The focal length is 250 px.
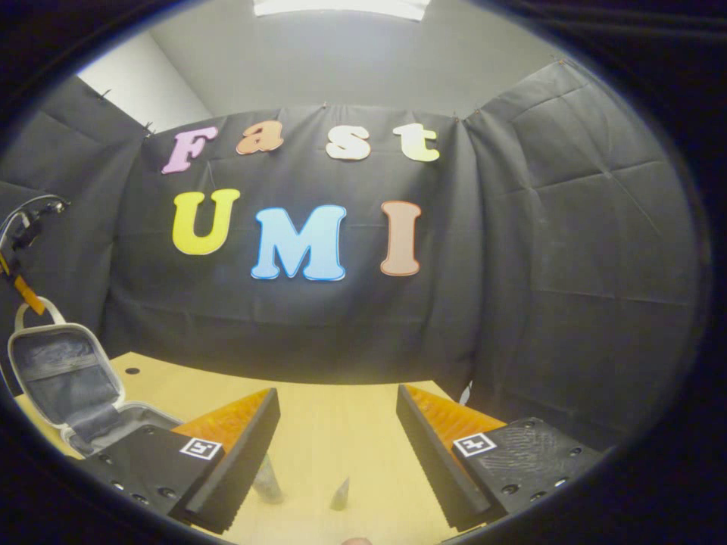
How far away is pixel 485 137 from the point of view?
83.8cm

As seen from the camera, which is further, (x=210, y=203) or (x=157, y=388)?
(x=210, y=203)

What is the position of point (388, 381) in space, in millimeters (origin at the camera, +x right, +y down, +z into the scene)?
(105, 450, 844)

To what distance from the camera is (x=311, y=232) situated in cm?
85.2

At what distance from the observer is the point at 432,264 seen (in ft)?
2.942

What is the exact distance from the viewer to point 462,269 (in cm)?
87.8

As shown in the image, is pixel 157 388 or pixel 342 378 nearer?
pixel 157 388

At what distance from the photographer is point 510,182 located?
759 mm

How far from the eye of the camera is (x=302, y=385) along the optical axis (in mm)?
647

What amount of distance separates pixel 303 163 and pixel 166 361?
104.8 cm

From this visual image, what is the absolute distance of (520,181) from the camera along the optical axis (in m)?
0.713

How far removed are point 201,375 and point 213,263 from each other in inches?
17.79

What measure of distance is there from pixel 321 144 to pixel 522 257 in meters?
0.890

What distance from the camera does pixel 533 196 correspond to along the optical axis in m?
0.672

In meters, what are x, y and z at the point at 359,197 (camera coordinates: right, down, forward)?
(-0.009, -0.312, 0.884)

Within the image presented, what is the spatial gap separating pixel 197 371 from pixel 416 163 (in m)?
1.177

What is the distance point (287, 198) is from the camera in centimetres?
85.4

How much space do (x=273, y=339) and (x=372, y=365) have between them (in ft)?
1.208

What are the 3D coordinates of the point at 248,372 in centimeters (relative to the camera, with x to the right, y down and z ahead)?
(-41.2, 41.0, 77.1)

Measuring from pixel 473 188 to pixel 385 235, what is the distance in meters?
0.446
